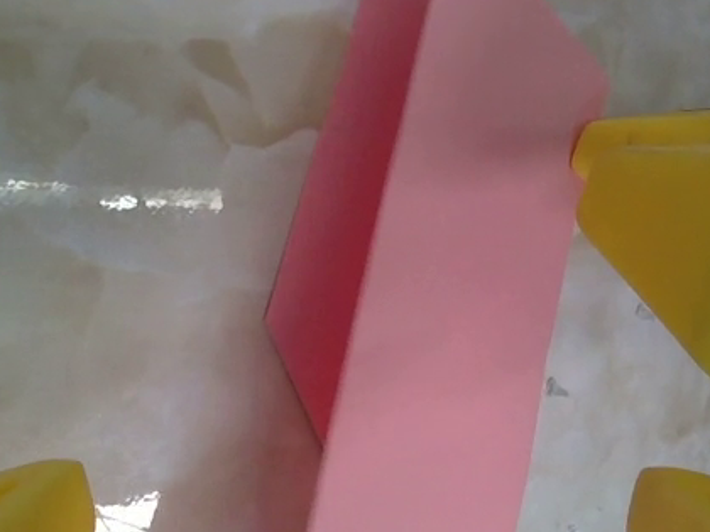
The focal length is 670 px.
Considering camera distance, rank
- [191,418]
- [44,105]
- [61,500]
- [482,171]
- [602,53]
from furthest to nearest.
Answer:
[602,53] > [482,171] > [191,418] > [44,105] > [61,500]

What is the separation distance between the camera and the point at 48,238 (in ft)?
0.368

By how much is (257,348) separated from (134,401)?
1.06 inches

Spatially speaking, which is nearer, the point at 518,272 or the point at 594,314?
the point at 518,272

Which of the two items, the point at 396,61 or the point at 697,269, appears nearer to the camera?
the point at 697,269

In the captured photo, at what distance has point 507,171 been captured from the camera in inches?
7.08

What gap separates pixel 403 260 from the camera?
161mm

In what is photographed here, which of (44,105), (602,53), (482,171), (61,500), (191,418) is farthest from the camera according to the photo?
(602,53)

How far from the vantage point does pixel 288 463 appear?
0.149 metres

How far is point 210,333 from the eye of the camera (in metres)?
0.133

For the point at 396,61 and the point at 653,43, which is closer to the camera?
the point at 396,61

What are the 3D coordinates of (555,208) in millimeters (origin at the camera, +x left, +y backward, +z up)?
(-59, -196, 17)

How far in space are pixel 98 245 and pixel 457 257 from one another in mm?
90

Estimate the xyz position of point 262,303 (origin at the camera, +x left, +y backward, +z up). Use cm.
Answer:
(1.9, -14.0, -0.8)

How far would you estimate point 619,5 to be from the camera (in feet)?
0.668

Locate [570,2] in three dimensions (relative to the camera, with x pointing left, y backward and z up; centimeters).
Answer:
(-6.2, -18.8, 7.6)

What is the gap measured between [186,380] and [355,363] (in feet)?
0.137

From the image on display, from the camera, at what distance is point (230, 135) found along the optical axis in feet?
0.427

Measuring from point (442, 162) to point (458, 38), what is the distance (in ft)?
0.101

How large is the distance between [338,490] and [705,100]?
19.6 cm

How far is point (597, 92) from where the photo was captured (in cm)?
20.1

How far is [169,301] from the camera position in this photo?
127mm

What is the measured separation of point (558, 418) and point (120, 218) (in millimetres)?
151
